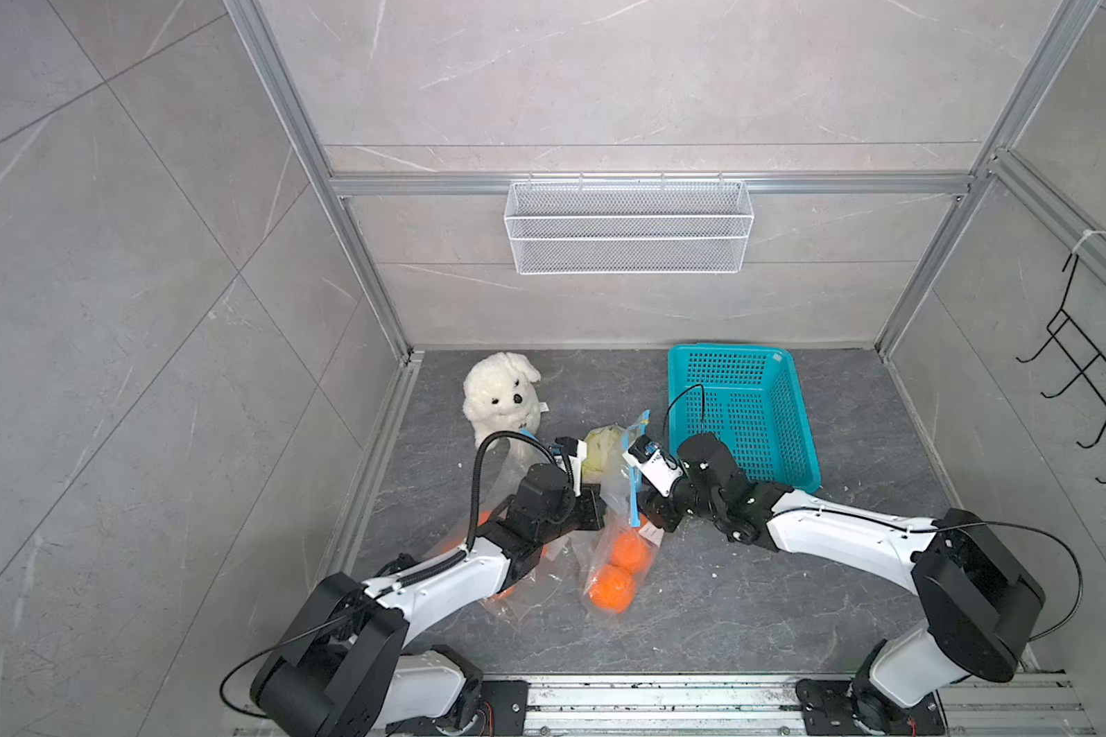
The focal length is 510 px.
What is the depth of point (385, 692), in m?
0.45
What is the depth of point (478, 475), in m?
0.68
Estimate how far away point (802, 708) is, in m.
0.75
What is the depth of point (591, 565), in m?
0.82
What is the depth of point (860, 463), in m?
1.03
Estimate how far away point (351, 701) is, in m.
0.41
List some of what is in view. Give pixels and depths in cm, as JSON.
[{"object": "orange one right bag", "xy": [627, 553], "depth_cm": 83.9}, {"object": "aluminium rail", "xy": [562, 708], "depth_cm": 76.2}]
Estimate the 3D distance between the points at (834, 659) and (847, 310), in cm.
75.5
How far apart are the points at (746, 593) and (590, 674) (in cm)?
28.9
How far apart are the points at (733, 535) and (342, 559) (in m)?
0.72
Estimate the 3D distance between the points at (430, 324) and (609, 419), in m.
0.51
